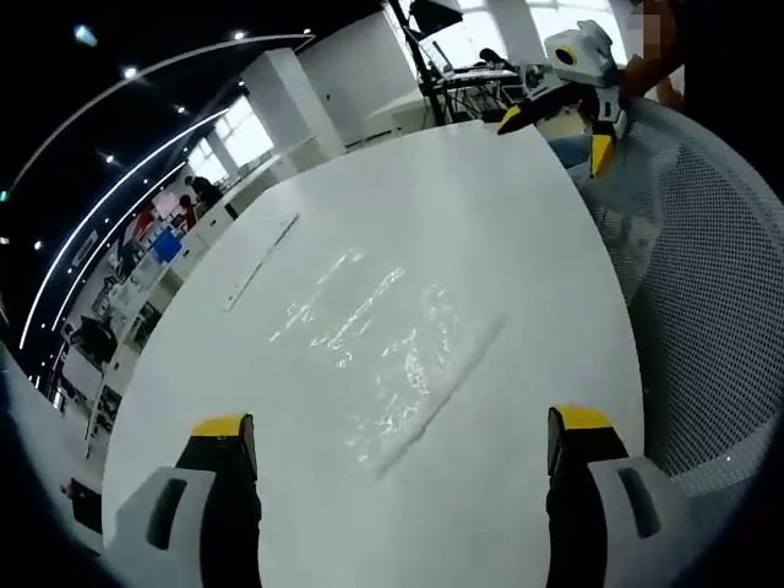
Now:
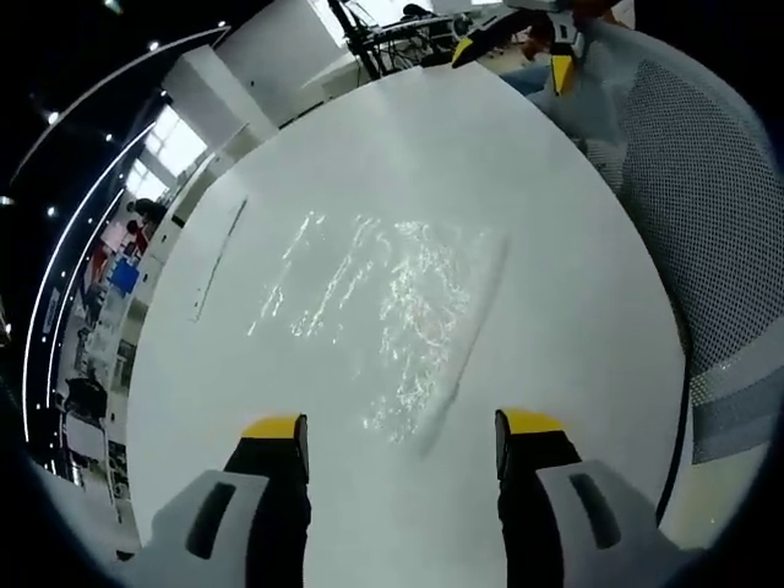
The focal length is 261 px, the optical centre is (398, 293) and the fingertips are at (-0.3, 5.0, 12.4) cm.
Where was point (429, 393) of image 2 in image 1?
[398, 429]
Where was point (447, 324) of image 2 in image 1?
[432, 375]
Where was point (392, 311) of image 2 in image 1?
[392, 354]
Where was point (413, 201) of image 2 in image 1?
[437, 262]
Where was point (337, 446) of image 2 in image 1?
[314, 454]
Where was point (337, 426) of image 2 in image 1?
[319, 437]
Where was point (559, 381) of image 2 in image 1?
[511, 448]
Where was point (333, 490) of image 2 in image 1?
[296, 494]
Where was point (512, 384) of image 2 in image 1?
[469, 440]
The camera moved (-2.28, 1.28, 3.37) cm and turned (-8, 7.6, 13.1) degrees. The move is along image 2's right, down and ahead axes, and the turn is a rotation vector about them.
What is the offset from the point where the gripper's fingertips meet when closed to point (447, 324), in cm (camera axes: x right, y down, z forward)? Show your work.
Same point in image 1: (432, 375)
Lens distortion: small
With the camera's turn undone = (432, 375) rotated by (8, -7.6, -13.1) degrees = (410, 330)
Shift in x = 410 - 447 = -37 px
Pixels from centre = 410 - 398 = 12 px
Depth = (focal length * move right - pixels from centre * move ahead) / shift = (261 * (-2.28) - 12 * 3.37) / (-37) = (-595.08 - 40.44) / (-37) = -635.52 / (-37) = 17.2 cm
Right of the camera = (x - centre x) * depth / focal length = (447 - 398) * 17.2 / 261 = 3.2 cm
Down from the camera = (y - centre y) * depth / focal length = (324 - 293) * 17.2 / 261 = 2.0 cm
Offset = (right, down, depth) - fingertips = (3.2, 2.0, 17.2) - (-0.3, 5.0, 12.4) = (3.5, -3.0, 4.8) cm
If I closed now, would that point be between the fingertips? no
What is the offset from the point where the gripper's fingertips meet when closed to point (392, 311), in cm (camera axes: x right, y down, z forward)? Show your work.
Same point in image 1: (392, 354)
Lens distortion: small
With the camera's turn undone = (392, 354) rotated by (8, -7.6, -13.1) degrees = (368, 321)
Shift in x = 368 - 392 = -24 px
Pixels from centre = 368 - 398 = -30 px
Depth = (focal length * move right - pixels from centre * move ahead) / shift = (261 * (-2.28) - (-30) * 3.37) / (-24) = (-595.08 - (-101.1)) / (-24) = -493.98 / (-24) = 20.6 cm
Right of the camera = (x - centre x) * depth / focal length = (392 - 398) * 20.6 / 261 = -0.5 cm
Down from the camera = (y - centre y) * depth / focal length = (311 - 293) * 20.6 / 261 = 1.4 cm
Offset = (right, down, depth) - fingertips = (-0.5, 1.4, 20.6) - (-0.3, 5.0, 12.4) = (-0.2, -3.6, 8.2) cm
If I closed now, would that point be between the fingertips? no
